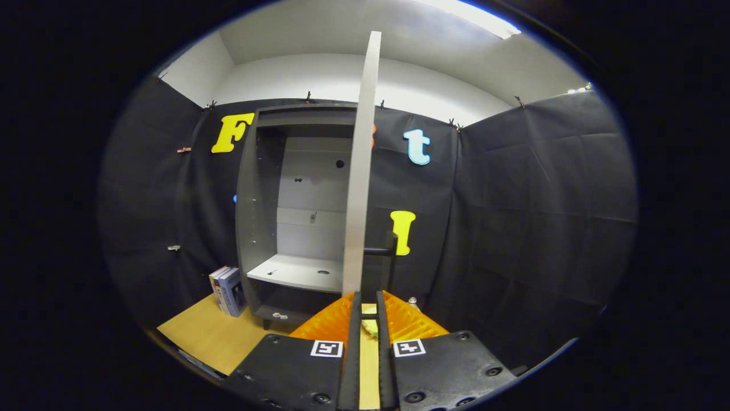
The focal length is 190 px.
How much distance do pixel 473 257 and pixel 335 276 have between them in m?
0.769

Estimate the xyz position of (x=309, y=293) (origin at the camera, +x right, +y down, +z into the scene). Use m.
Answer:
(-0.273, 0.419, 0.743)

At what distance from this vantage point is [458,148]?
1126 mm

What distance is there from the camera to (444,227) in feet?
3.818

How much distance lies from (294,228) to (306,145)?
43.4 centimetres

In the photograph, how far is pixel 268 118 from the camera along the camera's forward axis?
47.4 centimetres

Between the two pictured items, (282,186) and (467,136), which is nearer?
(282,186)

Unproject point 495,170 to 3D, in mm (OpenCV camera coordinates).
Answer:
(668, -259, 805)

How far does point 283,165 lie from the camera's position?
76.6 centimetres

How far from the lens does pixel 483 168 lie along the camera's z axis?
89.4cm

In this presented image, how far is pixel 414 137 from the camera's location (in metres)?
1.061

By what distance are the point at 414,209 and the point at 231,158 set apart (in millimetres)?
1169

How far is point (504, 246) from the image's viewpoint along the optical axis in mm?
710

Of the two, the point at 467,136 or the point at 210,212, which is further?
the point at 467,136

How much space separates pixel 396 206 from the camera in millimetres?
1097

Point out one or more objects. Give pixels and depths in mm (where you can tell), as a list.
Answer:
- pale shelf (296, 272): 618 mm
- grey shoe cabinet (261, 200): 615 mm
- dark bar handle (378, 251)

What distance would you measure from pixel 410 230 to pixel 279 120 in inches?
37.97

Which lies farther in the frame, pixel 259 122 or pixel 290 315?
pixel 290 315
